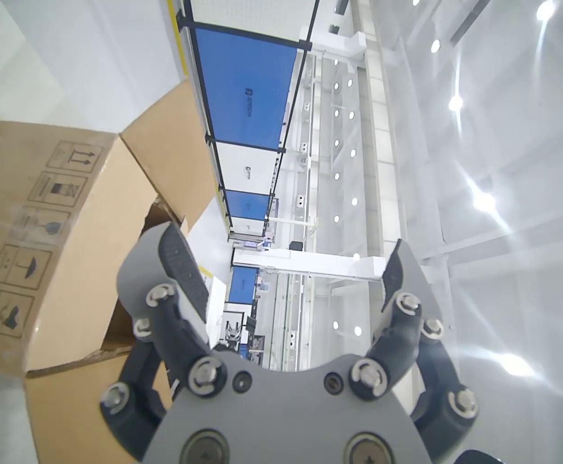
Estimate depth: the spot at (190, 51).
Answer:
2103 mm
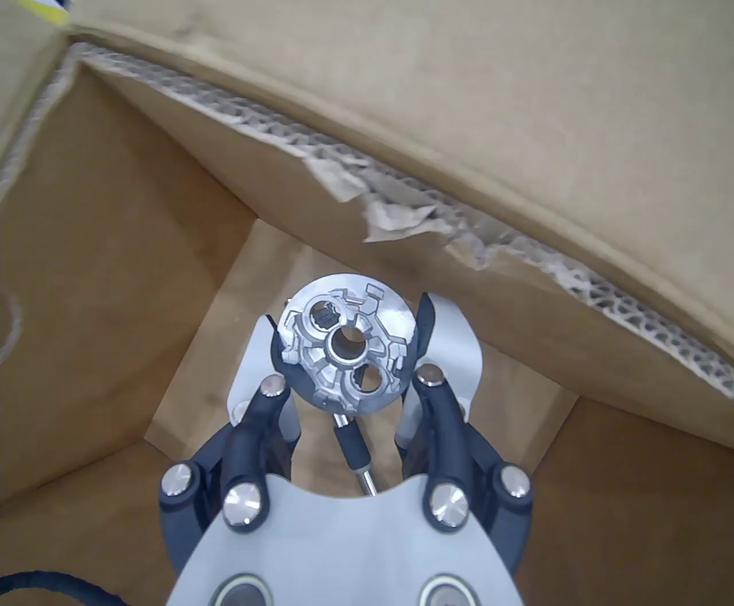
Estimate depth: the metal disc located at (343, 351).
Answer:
106 mm
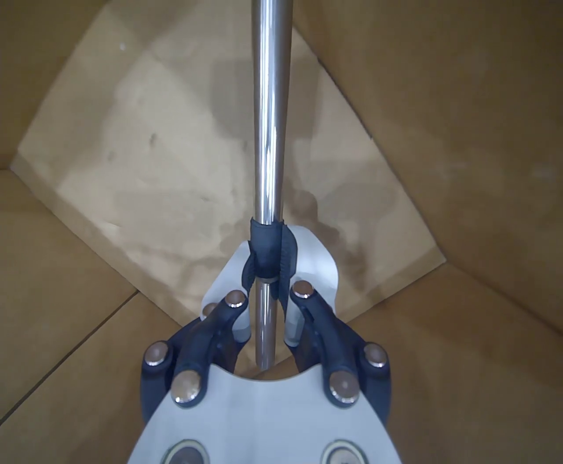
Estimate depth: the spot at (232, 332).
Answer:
81 mm
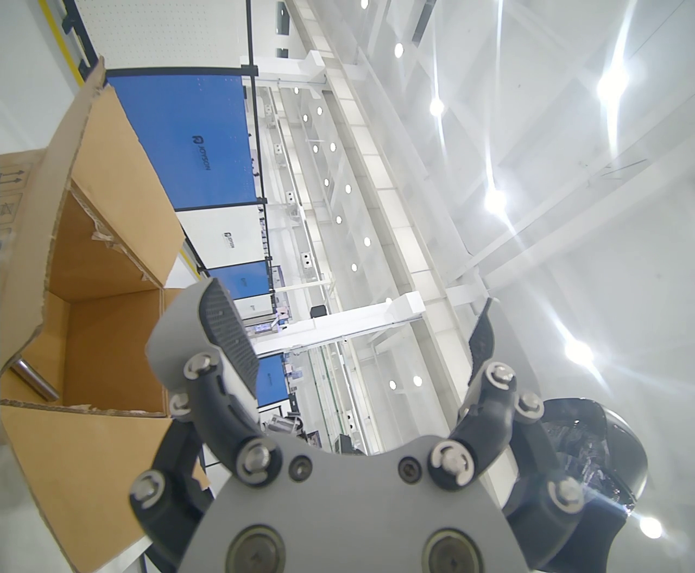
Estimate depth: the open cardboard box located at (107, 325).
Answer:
428 mm
